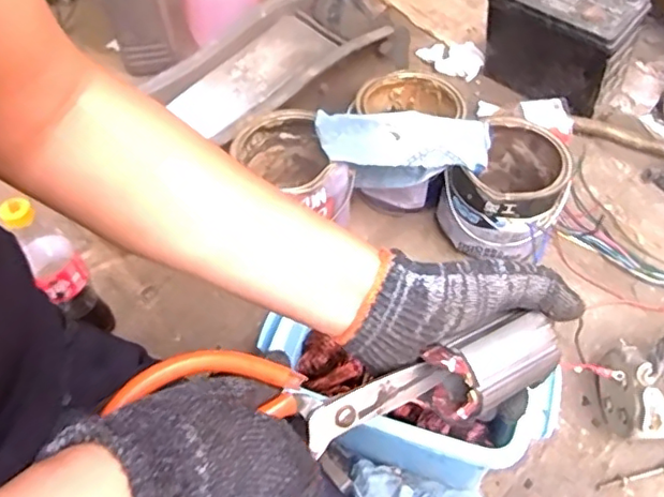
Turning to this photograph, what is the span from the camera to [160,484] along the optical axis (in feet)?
0.711

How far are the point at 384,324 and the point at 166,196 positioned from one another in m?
0.138

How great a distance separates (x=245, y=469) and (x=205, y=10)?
1.033m

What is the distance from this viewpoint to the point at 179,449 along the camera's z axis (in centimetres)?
23.7

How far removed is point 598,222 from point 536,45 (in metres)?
0.325

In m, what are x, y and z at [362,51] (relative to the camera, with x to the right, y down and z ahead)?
(0.052, -0.335, 1.053)

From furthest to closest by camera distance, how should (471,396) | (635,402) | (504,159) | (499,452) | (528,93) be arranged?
(528,93) → (504,159) → (635,402) → (499,452) → (471,396)

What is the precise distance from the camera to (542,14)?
0.982 m

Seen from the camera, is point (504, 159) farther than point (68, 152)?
Yes

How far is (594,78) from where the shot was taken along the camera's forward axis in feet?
3.278

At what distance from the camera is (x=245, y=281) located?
351 millimetres

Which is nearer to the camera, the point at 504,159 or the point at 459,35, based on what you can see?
the point at 504,159

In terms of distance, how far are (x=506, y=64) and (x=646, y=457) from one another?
0.718 meters

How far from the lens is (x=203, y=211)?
0.346 m

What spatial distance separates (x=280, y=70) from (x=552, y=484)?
71.1 centimetres

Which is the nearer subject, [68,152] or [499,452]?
[68,152]

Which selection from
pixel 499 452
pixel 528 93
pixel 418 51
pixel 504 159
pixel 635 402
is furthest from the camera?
pixel 418 51

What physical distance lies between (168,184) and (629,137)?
91.9cm

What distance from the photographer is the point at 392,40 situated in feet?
3.377

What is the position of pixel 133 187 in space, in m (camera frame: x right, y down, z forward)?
(-0.107, -0.033, 0.342)

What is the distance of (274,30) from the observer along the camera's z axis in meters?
1.073

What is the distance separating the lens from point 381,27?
1.013m

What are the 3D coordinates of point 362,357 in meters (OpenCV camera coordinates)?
(0.017, 0.061, 0.349)
